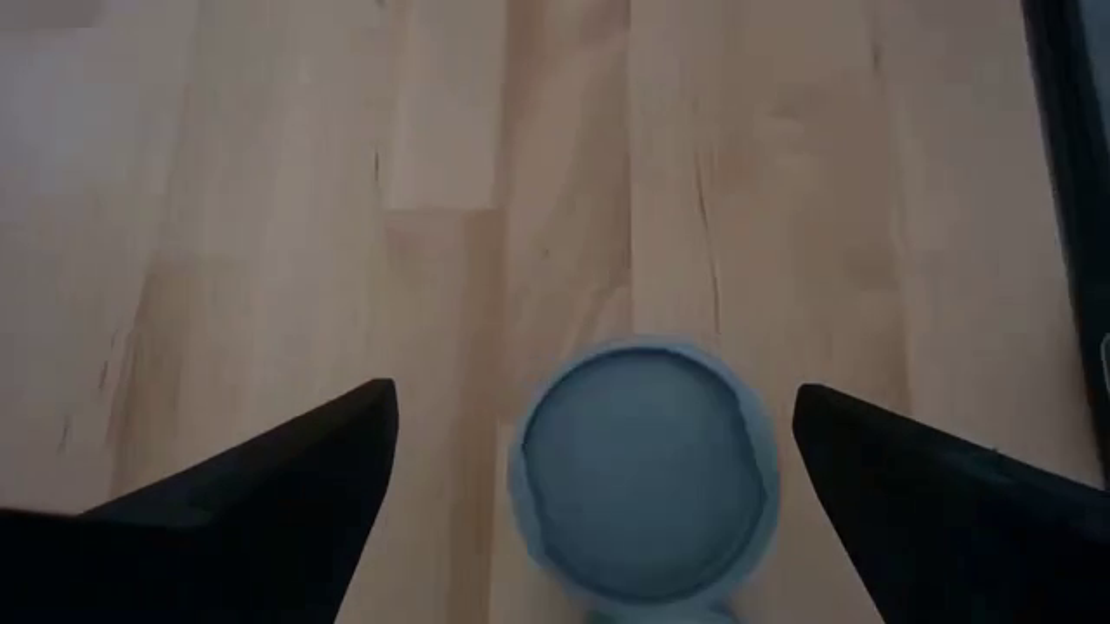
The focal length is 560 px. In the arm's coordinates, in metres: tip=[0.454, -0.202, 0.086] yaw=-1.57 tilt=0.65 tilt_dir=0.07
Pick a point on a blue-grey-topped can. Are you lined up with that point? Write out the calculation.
Blue-grey-topped can: pixel (642, 472)
Spot straight below the gripper: (605, 433)
Error right in the picture ≈ 0.009 m
Error up in the picture ≈ -0.010 m
Picture right, in the arm's axes = (cos(yaw), sin(yaw)) = (cos(-1.57), sin(-1.57)) = (0.001, -1.000)
Picture up, in the arm's axes = (-sin(yaw), cos(yaw)) = (1.000, 0.001)
Move = error right × picture right + error up × picture up = 0.009 × (0.001, -1.000) + (-0.010) × (1.000, 0.001) = (-0.010, -0.009) m
Goal = tip + move = (0.454, -0.202) + (-0.010, -0.009) = (0.444, -0.211) m
Length of the move = √((-0.010)² + (-0.009)²) = 0.013 m
Lined up (within 0.02 m)? 0.013 < 0.02, so yes
